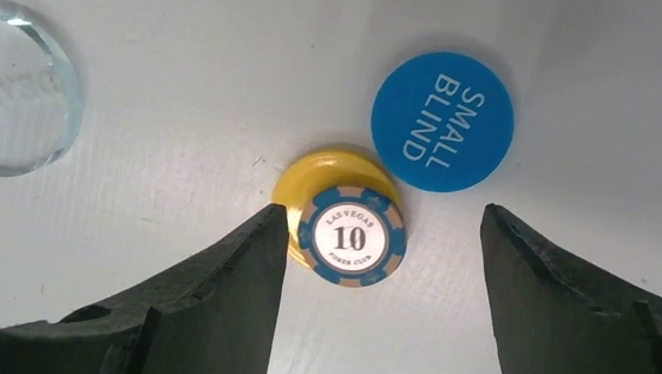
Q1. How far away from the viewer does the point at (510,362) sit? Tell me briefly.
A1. 113 mm or so.

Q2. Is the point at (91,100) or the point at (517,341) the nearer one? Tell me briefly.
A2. The point at (517,341), by the look of it.

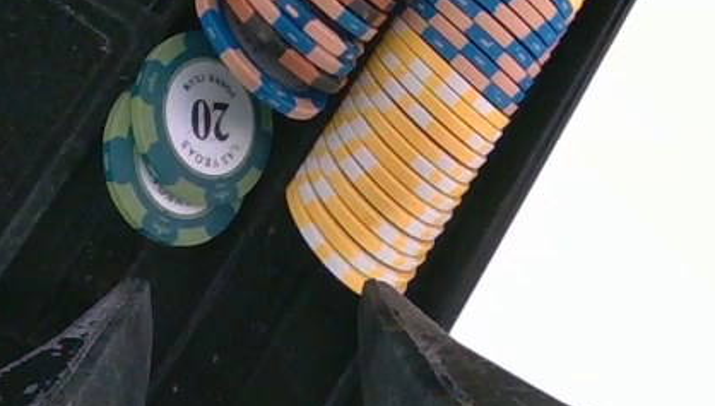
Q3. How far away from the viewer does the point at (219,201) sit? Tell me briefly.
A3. 166 mm or so.

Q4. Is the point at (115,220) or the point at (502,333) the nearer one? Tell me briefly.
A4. The point at (115,220), by the look of it.

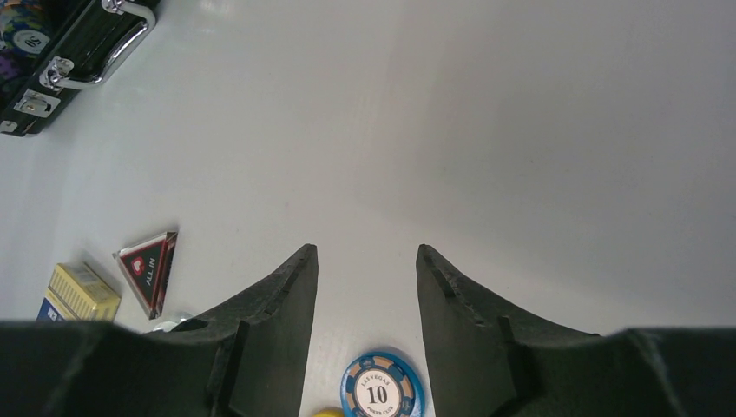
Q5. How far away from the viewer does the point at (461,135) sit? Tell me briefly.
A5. 202 mm or so.

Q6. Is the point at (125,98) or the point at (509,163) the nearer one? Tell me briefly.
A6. The point at (509,163), by the look of it.

